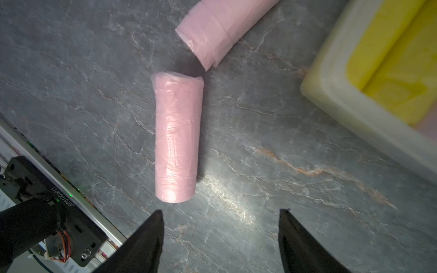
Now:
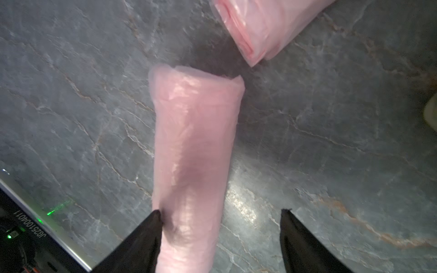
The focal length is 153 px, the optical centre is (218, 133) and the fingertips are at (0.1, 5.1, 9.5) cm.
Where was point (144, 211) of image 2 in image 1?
[147, 174]
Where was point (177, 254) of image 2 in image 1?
[171, 179]
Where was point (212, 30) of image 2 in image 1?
[185, 53]
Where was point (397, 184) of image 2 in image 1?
[299, 134]
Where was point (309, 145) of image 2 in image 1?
[247, 116]
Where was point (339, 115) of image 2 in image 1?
[260, 96]
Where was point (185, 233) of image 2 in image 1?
[176, 165]
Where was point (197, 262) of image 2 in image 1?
[184, 185]
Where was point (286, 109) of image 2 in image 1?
[231, 95]
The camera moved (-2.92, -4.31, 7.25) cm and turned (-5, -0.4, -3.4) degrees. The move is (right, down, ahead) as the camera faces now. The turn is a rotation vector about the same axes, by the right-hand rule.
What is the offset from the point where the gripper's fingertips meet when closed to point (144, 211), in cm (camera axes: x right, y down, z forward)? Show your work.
Match in image 1: (147, 174)
Lens distortion: small
Without the rotation = (147, 174) rotated by (5, 0.4, 3.4) degrees = (148, 156)
Disparity in y = 156 - 211 = -55 px
Pixels from centre = 156 - 133 = 23 px
Depth = (focal length · move down - pixels from centre · move ahead) / disparity = (153 · (-4.31) - 23 · 7.25) / (-55) = (-659.43 - 166.75) / (-55) = -826.18 / (-55) = 15.0 cm
Right of the camera ≈ -7.3 cm
Down from the camera ≈ 7.1 cm
From the fingertips = (right, down, depth) - fingertips = (-7.3, 7.1, 15.0) - (0.1, 5.1, 9.5) = (-7.4, 2.0, 5.5) cm
Between the fingers? no
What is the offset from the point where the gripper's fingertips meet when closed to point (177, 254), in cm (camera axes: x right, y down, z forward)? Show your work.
Match in image 1: (171, 179)
Lens distortion: small
Without the rotation = (171, 179) rotated by (5, 0.4, 3.4) degrees = (171, 162)
Disparity in y = 162 - 254 = -92 px
Pixels from centre = 162 - 133 = 29 px
Depth = (focal length · move down - pixels from centre · move ahead) / disparity = (153 · (-4.31) - 29 · 7.25) / (-92) = (-659.43 - 210.25) / (-92) = -869.68 / (-92) = 9.5 cm
Right of the camera ≈ -2.5 cm
Down from the camera ≈ 7.0 cm
From the fingertips = (right, down, depth) - fingertips = (-2.5, 7.0, 9.5) - (0.1, 5.1, 9.5) = (-2.6, 1.9, 0.0) cm
Between the fingers? maybe
